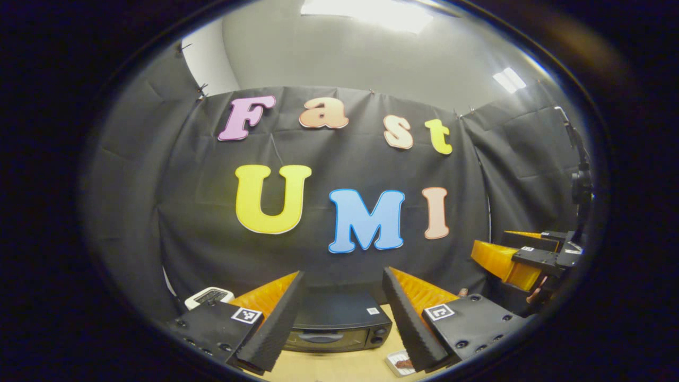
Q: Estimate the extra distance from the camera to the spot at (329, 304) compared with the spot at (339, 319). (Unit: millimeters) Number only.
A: 94
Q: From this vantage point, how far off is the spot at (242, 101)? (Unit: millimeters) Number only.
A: 706
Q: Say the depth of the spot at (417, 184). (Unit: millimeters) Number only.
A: 780
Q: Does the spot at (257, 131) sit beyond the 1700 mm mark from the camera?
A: nope
